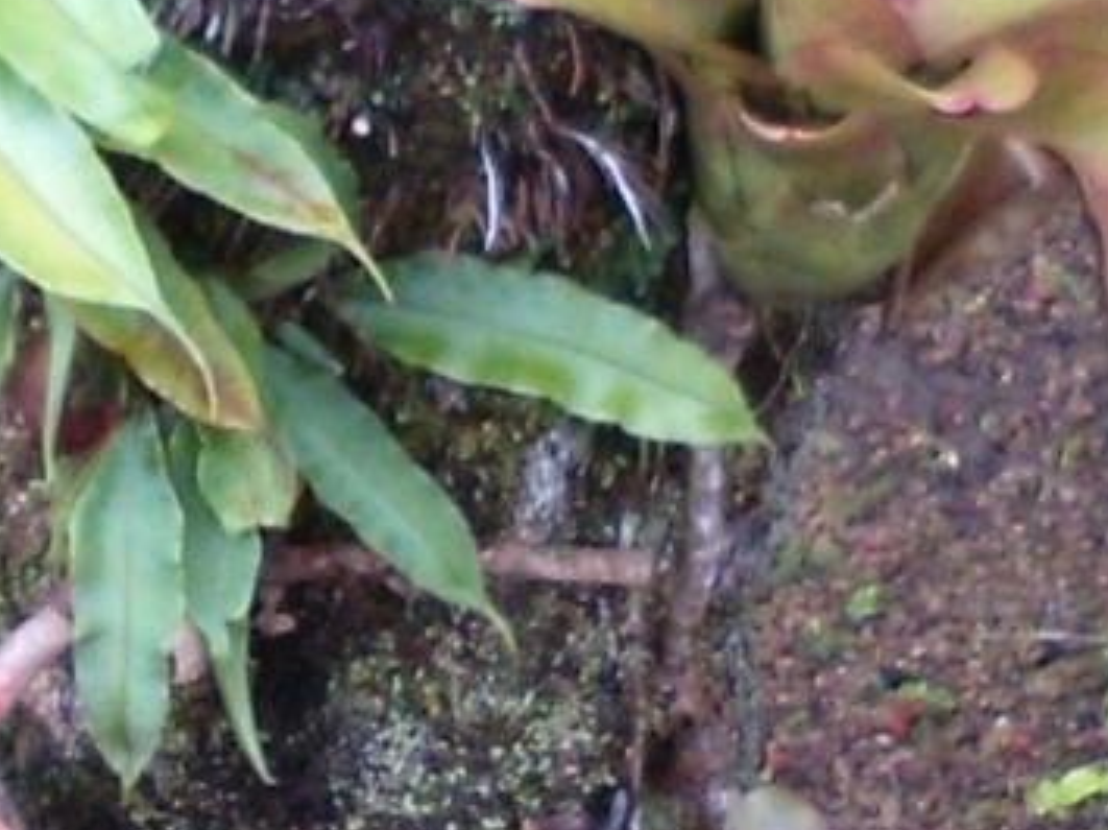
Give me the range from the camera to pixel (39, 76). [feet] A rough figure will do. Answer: I'd estimate 6 feet.
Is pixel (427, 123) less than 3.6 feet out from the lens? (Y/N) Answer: N
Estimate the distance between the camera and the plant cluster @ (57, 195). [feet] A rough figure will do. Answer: 6 feet.
